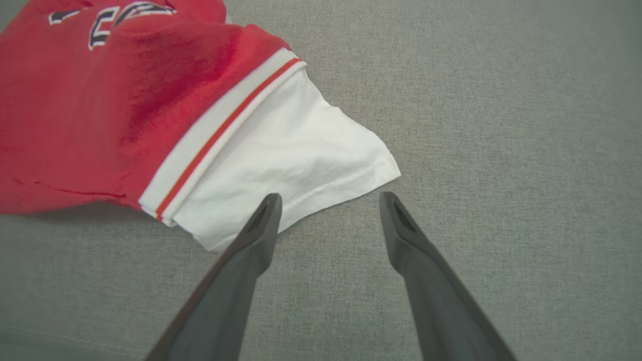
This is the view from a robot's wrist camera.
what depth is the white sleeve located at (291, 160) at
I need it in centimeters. 15.3 centimeters
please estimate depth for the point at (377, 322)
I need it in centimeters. 16.4 centimeters
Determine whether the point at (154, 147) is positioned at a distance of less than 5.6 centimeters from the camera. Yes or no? no
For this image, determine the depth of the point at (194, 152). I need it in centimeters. 12.7 centimeters
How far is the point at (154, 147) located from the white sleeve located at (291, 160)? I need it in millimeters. 72 millimeters
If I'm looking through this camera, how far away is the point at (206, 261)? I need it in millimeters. 169 millimeters
